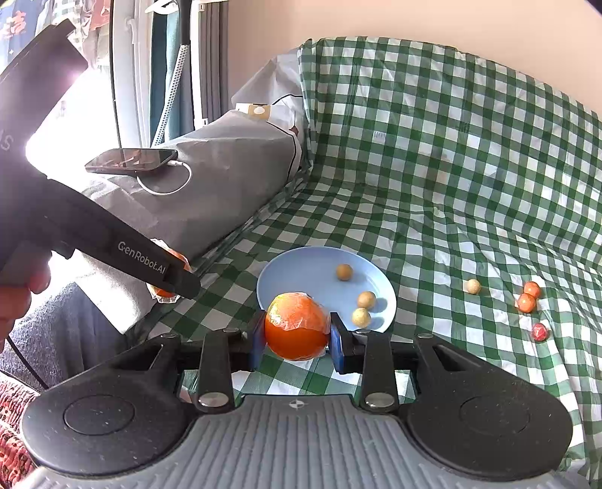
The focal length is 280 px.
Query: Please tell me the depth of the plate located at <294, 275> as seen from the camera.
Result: roughly 43 cm
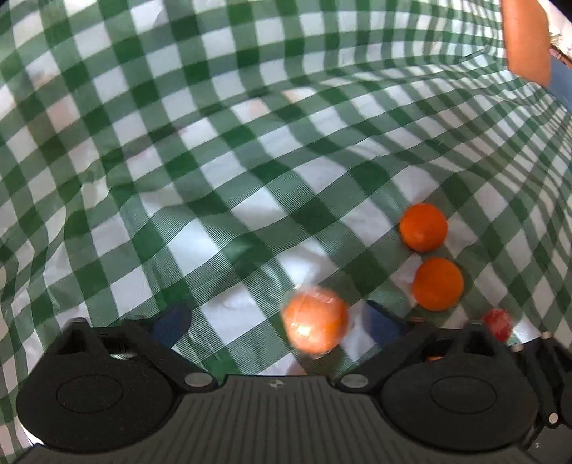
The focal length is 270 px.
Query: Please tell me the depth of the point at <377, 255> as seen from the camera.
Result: roughly 18 cm
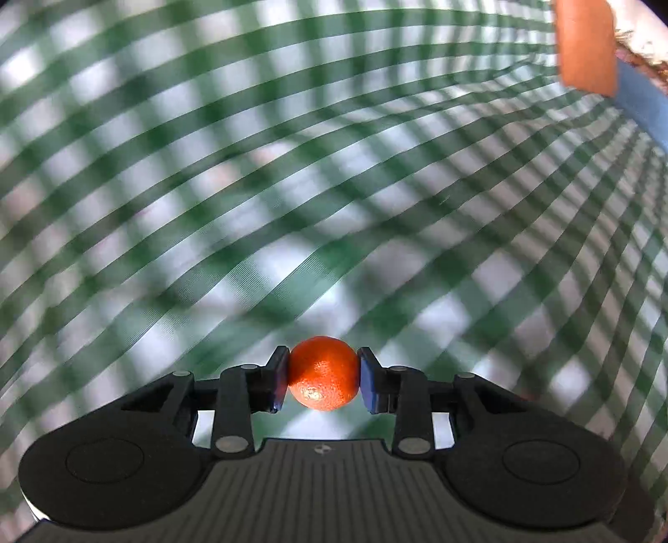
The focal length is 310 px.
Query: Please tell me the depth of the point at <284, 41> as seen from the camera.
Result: roughly 25 cm
